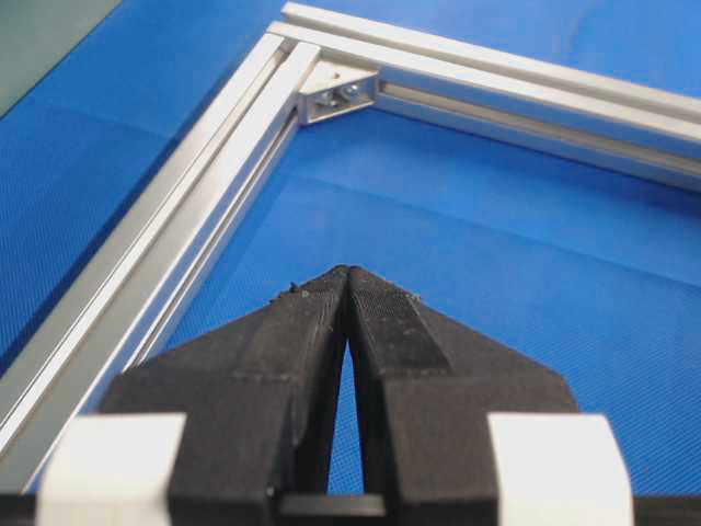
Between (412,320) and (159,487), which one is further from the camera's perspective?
(412,320)

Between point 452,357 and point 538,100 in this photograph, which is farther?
point 538,100

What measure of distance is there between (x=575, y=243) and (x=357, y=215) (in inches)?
3.64

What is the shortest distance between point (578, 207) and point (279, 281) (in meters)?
0.137

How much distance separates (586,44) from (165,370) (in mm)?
364

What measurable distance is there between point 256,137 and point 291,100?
34 mm

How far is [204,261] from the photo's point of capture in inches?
10.19

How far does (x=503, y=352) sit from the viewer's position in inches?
3.41

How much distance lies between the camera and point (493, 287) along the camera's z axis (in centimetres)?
27.5

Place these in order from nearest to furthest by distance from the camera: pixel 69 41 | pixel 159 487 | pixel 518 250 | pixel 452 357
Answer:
pixel 159 487 < pixel 452 357 < pixel 518 250 < pixel 69 41

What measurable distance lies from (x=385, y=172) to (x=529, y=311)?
90 millimetres

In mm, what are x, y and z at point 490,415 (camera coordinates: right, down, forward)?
(15, 16, 69)

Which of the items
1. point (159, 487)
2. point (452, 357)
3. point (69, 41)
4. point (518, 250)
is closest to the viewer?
point (159, 487)

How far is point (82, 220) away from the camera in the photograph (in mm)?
283

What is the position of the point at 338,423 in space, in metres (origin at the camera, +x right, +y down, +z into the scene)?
(0.000, 0.054, 0.229)

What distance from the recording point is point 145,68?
34.8 cm

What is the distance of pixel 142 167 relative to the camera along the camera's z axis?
304 mm

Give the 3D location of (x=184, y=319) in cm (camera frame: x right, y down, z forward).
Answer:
(-5.6, 2.2, 25.6)

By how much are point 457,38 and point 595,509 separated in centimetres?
34.9

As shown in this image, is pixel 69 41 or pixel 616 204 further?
pixel 69 41

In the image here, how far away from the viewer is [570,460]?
2.50 inches

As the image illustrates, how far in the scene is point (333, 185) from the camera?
0.304 metres

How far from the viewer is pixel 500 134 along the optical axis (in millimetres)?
323
